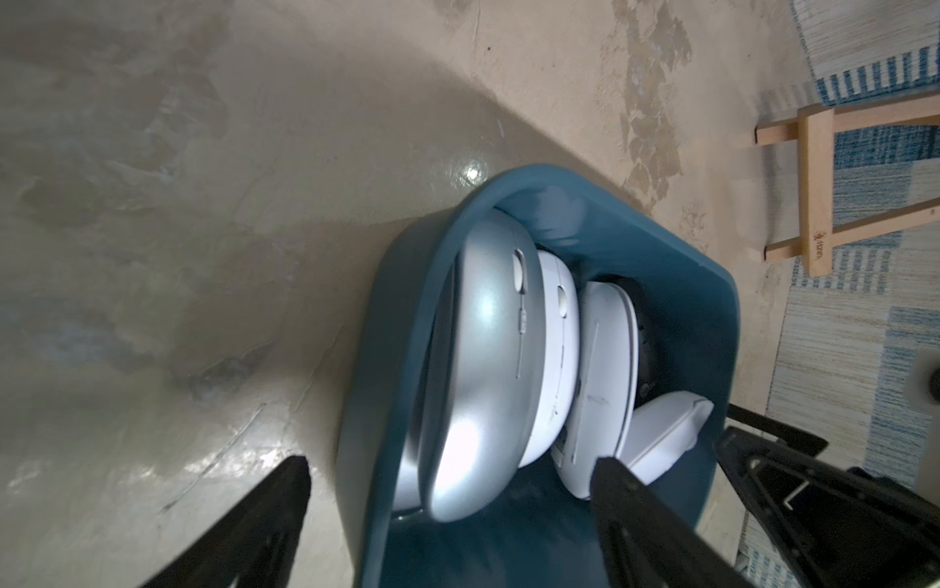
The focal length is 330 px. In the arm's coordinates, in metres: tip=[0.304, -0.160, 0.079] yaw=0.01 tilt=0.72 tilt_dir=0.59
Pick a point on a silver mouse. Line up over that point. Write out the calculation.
Silver mouse: at (483, 366)
Spot straight below the gripper: (430, 448)
Offset right in the picture ≈ 0.018 m
Offset up in the picture ≈ 0.023 m
Picture right, in the arm's axes = (cos(yaw), sin(yaw)) = (cos(0.01), sin(0.01)) = (1.000, 0.010)
Picture up, in the arm's axes = (-sin(yaw), cos(yaw)) = (-0.010, 1.000)
Move = offset right · picture right + offset up · picture up = 0.018 · (1.000, 0.010) + 0.023 · (-0.010, 1.000) = (0.018, 0.023) m
Goal = tip + move = (0.304, -0.160) + (0.018, 0.023) = (0.322, -0.137) m
Length of the move = √(0.018² + 0.023²) = 0.029 m
Lined up already (within 0.02 m)? 0.029 ≥ 0.02, so no
